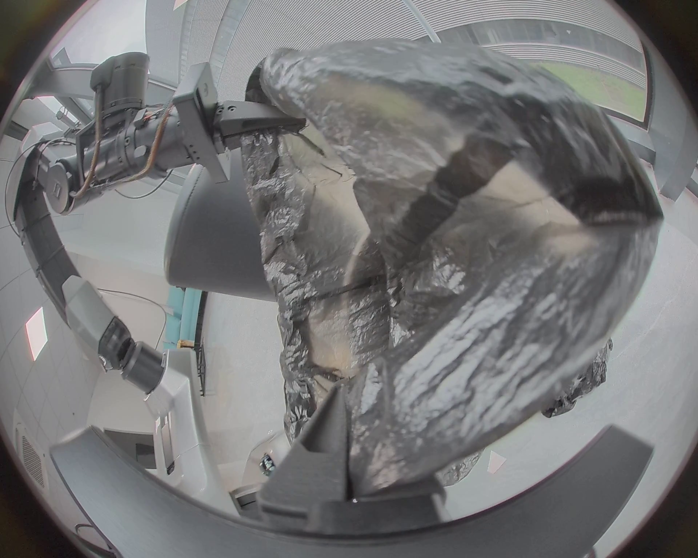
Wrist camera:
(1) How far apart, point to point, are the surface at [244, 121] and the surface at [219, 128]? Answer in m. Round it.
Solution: That's roughly 0.02 meters.
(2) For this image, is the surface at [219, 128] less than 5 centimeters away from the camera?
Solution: Nope.
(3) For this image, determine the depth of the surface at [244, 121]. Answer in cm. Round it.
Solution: About 11 centimeters from the camera.
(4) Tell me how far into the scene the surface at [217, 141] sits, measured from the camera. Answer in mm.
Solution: About 114 millimeters from the camera.
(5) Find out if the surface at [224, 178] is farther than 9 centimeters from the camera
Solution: Yep.
